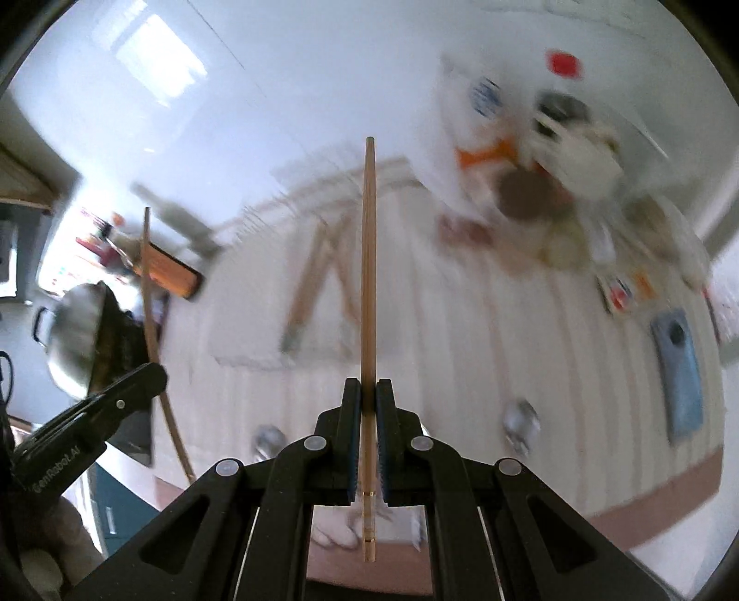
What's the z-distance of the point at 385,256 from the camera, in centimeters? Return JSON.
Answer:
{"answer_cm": 35.5}
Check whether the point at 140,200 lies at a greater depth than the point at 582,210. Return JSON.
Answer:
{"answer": true}
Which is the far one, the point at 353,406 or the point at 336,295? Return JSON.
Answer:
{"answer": "point at 336,295"}
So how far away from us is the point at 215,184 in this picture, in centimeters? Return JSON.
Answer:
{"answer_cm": 36.4}
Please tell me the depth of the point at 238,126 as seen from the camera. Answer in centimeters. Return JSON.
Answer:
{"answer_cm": 27.6}
